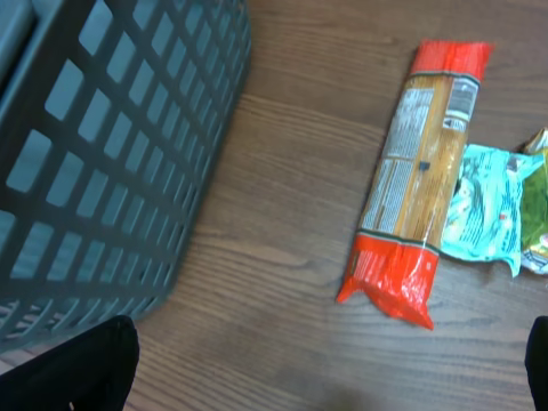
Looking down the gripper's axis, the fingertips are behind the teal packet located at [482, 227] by 0.23 m.
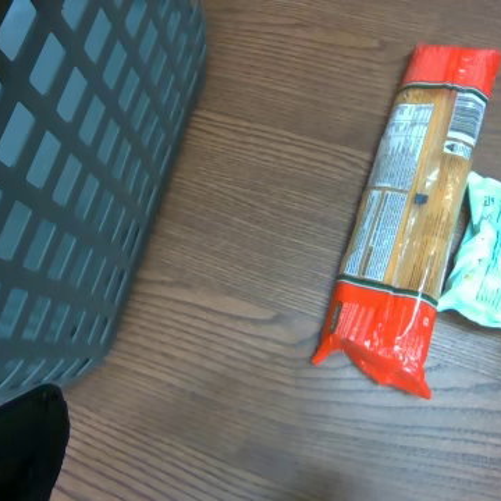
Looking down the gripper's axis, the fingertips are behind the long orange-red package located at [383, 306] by 0.21 m.
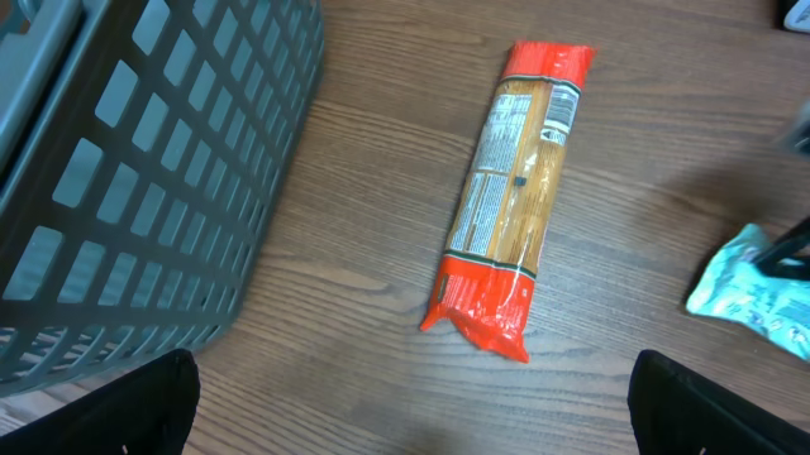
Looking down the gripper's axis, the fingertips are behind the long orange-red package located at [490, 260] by 0.22 m.
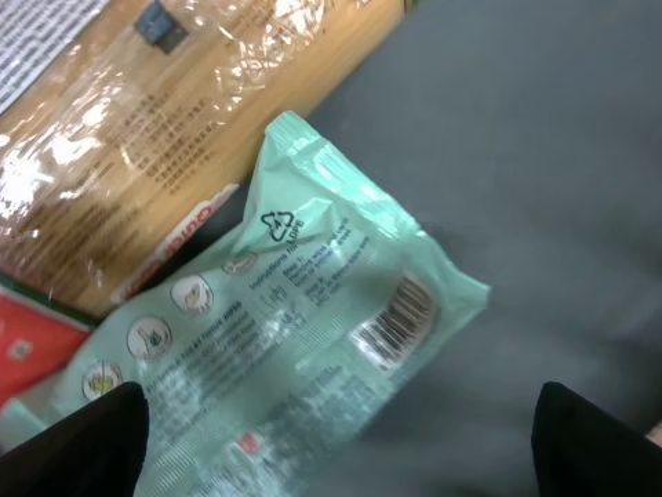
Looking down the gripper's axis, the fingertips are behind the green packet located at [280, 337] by 0.03 m.
